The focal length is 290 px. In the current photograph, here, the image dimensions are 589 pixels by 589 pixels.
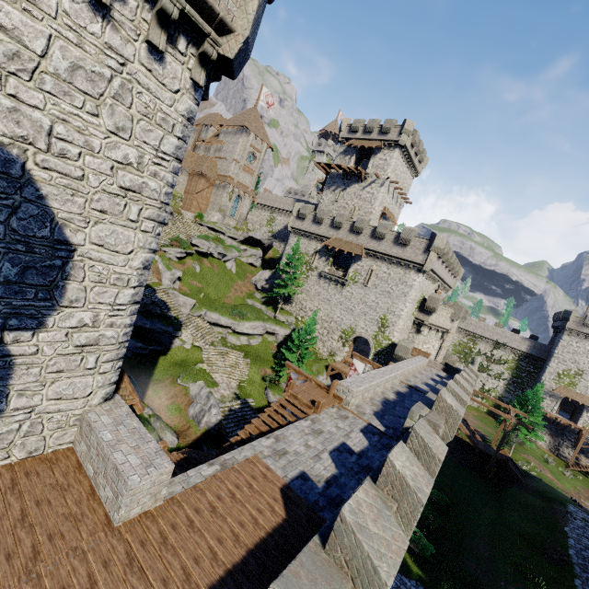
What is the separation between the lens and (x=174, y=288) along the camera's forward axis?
33062 millimetres

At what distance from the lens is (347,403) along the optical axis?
14.9 meters

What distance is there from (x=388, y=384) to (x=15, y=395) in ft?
62.9

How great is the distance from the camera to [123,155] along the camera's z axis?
5.98 metres

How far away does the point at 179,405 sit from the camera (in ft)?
79.2

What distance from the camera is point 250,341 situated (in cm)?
3378

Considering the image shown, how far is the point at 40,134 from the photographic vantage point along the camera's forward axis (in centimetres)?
497

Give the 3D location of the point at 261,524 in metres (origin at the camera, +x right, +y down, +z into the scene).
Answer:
(-0.78, 5.48, 7.02)

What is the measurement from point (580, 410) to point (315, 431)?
2358 inches

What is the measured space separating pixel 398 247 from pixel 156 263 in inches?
1084

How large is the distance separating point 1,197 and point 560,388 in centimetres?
6793

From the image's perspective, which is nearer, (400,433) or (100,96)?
(100,96)

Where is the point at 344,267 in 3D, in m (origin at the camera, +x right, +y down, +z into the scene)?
(6.65, -3.60, 39.03)

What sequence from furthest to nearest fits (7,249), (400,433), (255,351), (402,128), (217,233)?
1. (217,233)
2. (402,128)
3. (255,351)
4. (400,433)
5. (7,249)

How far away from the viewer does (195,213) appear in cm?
4862

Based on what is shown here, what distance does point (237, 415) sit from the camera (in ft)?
81.4

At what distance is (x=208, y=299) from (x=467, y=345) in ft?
172

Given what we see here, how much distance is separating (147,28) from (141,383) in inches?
993

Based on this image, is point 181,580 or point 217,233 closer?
point 181,580

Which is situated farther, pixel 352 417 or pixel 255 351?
pixel 255 351

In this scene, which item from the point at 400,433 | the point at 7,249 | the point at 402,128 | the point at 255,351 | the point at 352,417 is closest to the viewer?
the point at 7,249

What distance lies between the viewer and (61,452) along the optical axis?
7012mm

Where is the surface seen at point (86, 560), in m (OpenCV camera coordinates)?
(-3.66, 4.66, 5.17)
